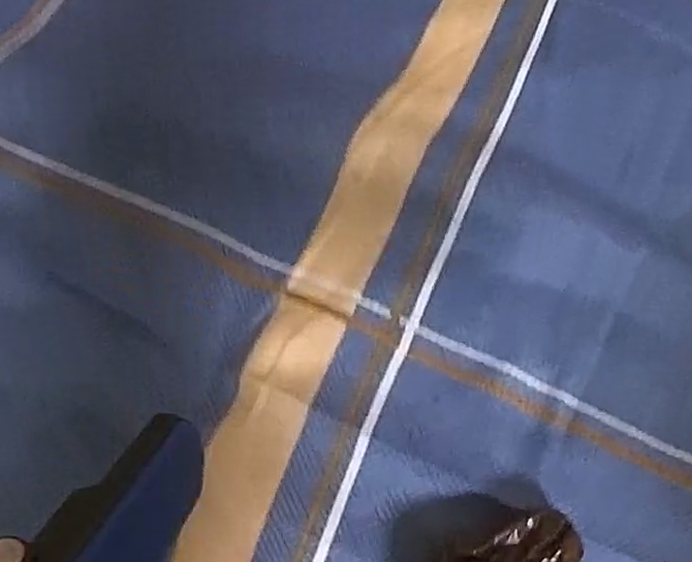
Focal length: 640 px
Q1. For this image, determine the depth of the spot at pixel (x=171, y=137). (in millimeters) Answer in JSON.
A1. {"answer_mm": 244}

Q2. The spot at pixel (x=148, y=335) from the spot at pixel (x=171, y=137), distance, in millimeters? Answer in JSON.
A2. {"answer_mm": 80}

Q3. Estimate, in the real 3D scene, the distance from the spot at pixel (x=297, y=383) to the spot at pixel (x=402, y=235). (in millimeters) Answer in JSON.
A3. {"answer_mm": 63}

